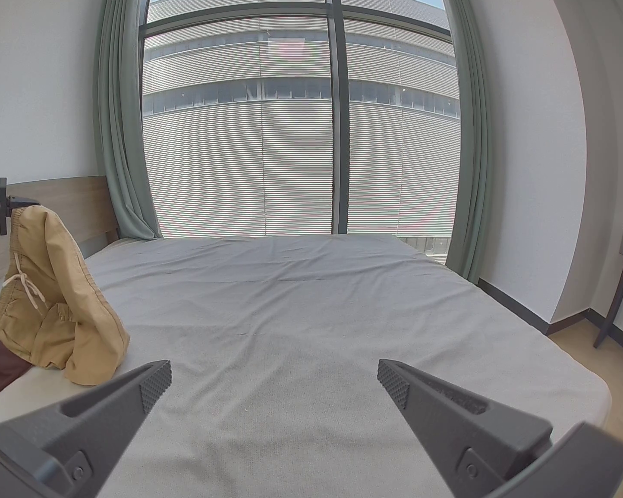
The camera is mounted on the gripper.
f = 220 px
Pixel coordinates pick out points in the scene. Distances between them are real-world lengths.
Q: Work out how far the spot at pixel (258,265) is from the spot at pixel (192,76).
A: ~139.9cm.
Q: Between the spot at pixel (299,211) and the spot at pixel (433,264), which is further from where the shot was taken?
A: The spot at pixel (299,211).
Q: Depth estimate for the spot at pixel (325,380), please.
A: ~39.1cm.
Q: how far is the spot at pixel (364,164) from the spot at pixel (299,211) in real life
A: ~54.8cm.
